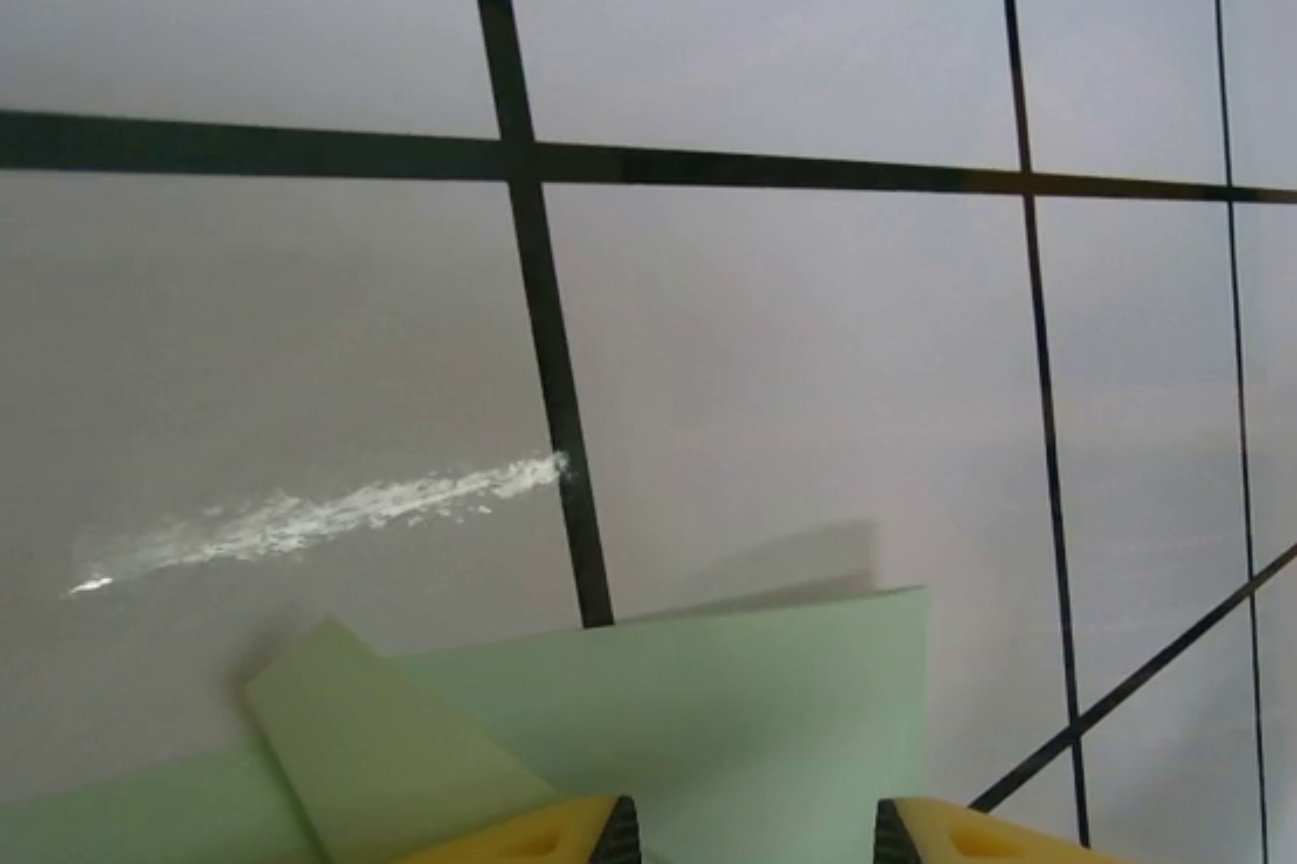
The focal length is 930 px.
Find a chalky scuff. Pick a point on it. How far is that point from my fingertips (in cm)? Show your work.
Where the fingertips would meet: pixel (756, 839), depth ≈ 9.4 cm
Chalky scuff: pixel (328, 518), depth ≈ 7.9 cm
Ahead = object depth - fingertip depth = 7.9 - 9.4 = -1.5 cm
Right of the fingertips ≈ -3.7 cm
Down from the fingertips ≈ -3.3 cm
Straight-line distance = √(ahead² + right² + down²) = √((-1.5)² + (-3.7)² + (-3.3)²) = 5.2 cm
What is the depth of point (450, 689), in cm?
8.7
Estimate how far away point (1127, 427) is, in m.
0.19
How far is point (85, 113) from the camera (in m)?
0.07
